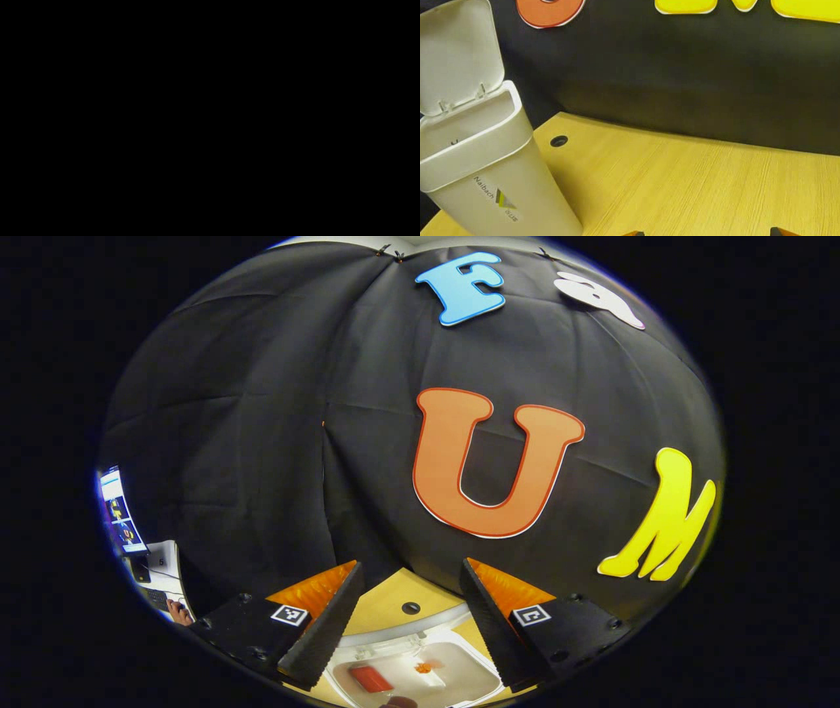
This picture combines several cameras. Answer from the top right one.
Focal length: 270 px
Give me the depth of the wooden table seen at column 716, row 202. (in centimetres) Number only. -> 45.4
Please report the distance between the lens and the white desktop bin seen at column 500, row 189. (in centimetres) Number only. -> 31.9
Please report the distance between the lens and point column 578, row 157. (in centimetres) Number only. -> 65.4
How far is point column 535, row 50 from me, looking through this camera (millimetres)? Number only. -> 711
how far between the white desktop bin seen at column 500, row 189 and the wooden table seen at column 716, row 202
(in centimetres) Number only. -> 37.6
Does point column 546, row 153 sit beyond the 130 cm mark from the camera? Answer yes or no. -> No
